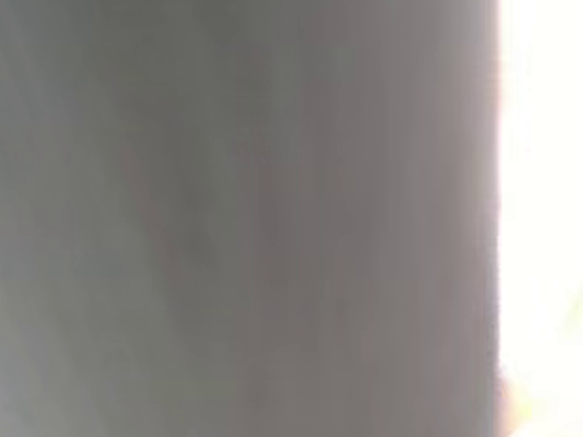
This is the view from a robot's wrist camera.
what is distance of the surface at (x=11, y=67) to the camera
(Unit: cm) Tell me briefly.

Somewhere near 4.9 centimetres.

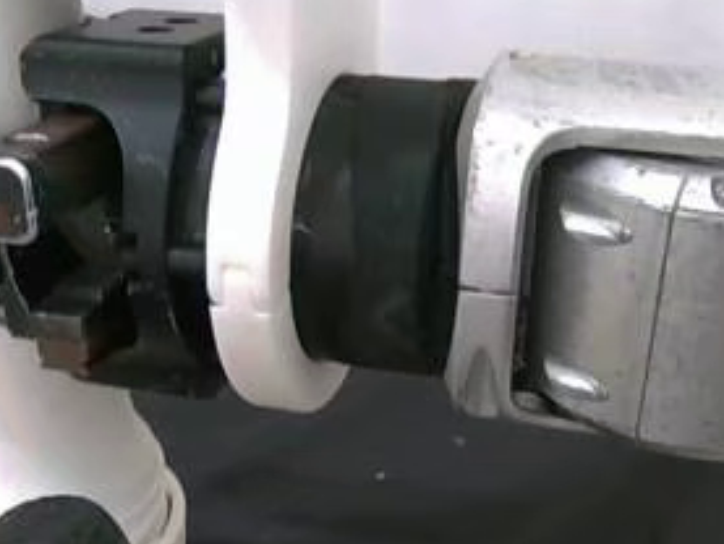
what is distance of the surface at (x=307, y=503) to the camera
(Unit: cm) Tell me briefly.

Somewhere near 31.1 centimetres.

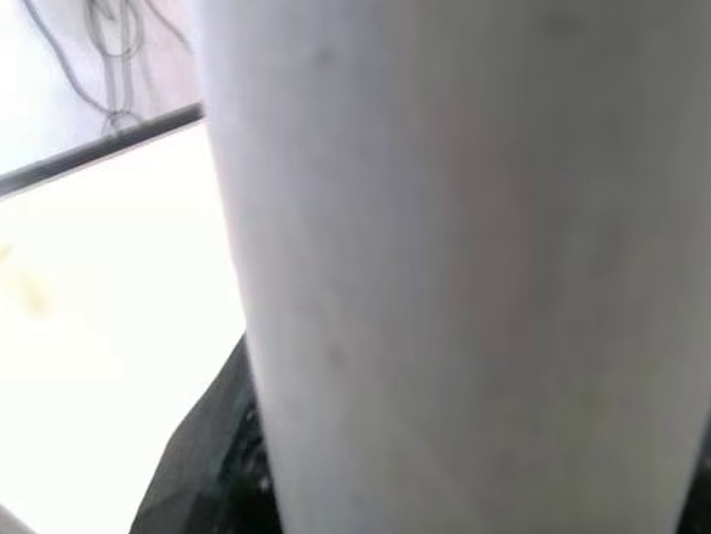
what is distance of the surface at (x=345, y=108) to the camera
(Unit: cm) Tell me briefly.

Somewhere near 4.8 centimetres.

